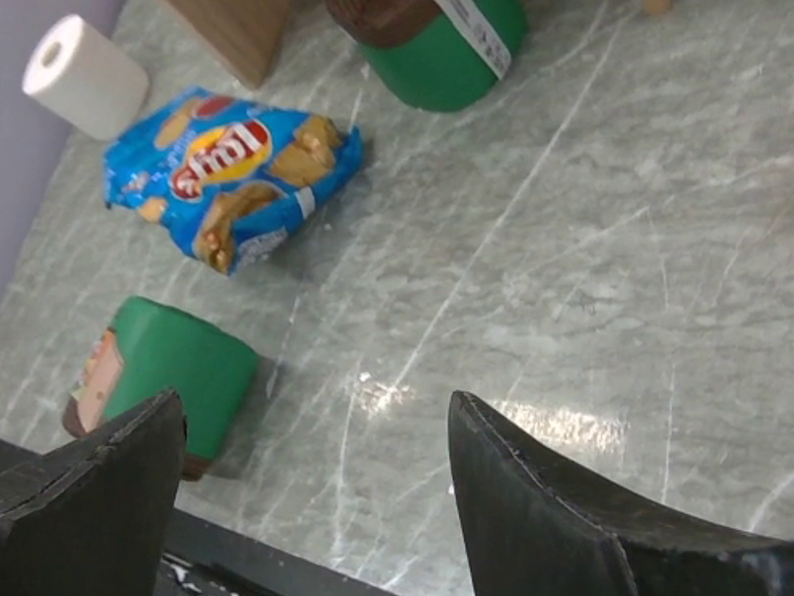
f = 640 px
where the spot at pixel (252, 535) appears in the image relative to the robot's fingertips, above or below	Below.
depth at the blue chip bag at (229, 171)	21.1 inches.
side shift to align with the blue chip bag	3.5 inches left.
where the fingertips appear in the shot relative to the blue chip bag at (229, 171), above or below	Below.
